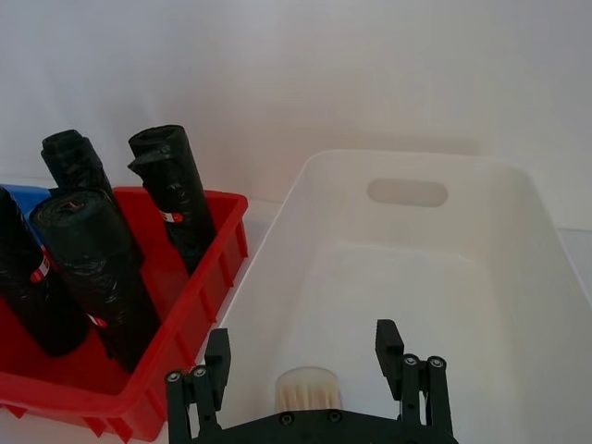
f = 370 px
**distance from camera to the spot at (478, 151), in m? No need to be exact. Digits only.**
0.39

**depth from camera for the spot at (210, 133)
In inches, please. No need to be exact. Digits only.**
18

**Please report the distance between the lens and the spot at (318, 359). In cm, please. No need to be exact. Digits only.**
30

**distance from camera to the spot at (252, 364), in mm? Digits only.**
249

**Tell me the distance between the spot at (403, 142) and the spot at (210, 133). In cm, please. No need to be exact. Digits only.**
24

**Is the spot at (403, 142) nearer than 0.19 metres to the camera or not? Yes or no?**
No

